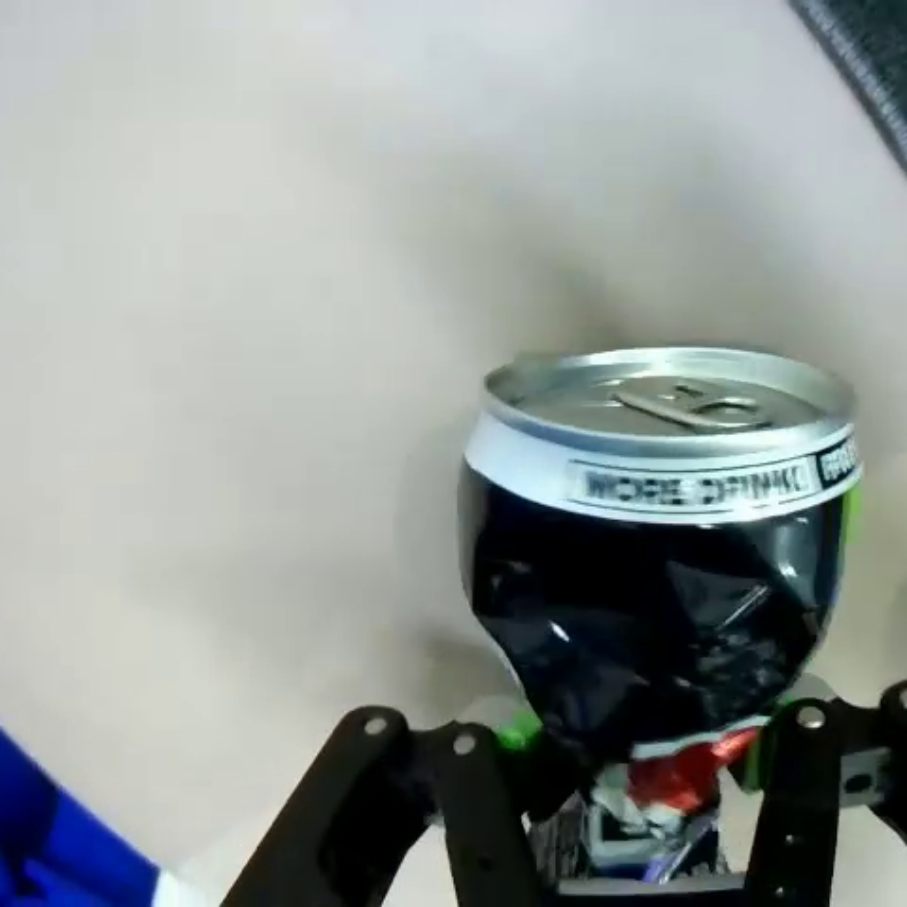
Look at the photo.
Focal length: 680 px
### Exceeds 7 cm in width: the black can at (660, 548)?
No

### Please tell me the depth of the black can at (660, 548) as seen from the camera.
About 85 mm.

